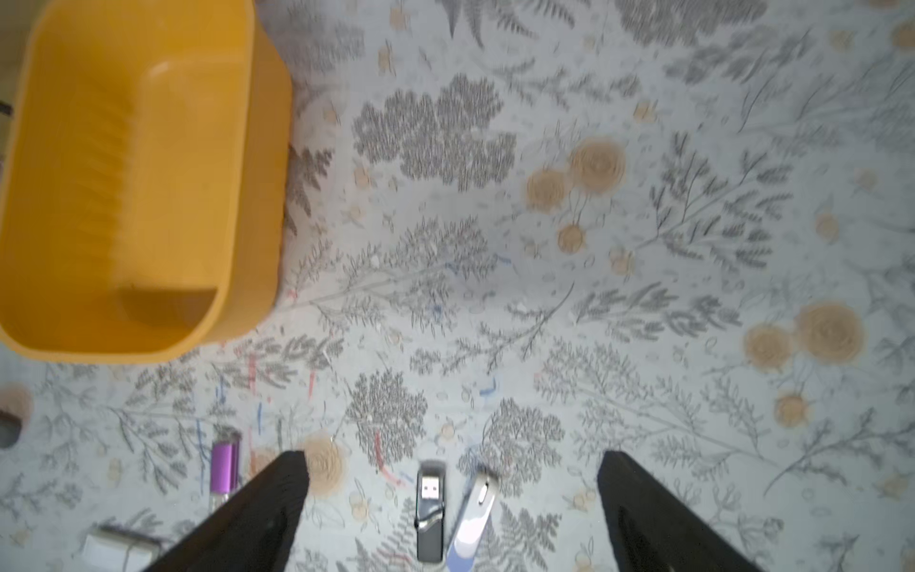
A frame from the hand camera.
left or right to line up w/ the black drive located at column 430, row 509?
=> That's left.
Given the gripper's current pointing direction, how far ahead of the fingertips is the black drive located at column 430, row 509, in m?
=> Roughly 0.067m ahead of the tips.
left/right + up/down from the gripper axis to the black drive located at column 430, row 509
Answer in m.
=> Move 0.016m to the left and 0.133m down.
